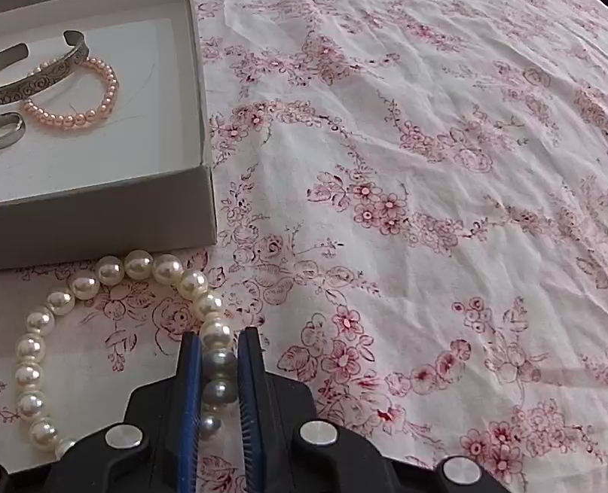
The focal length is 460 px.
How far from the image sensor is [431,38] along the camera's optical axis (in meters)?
0.252

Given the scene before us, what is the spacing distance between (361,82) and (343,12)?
8.9 cm

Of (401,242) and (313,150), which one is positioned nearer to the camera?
(401,242)

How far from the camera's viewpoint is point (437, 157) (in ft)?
0.605

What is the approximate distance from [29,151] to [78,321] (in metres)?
0.091

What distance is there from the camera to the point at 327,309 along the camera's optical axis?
0.138 meters

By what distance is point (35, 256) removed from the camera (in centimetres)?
13.0

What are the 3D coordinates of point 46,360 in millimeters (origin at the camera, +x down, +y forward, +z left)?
(35, 120, 75)

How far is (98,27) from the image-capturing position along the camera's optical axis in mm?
237

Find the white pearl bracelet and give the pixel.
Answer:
(101,313)

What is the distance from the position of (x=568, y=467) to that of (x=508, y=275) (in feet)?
0.225

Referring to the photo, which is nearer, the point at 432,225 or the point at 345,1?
the point at 432,225

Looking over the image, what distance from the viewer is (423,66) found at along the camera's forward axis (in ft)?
0.748

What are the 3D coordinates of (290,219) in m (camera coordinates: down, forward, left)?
(-0.009, 0.158, 0.005)

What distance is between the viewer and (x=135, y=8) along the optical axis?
24.6cm

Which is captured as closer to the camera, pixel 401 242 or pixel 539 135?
pixel 401 242

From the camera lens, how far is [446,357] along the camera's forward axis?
0.430ft

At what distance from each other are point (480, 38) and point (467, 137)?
11.2cm
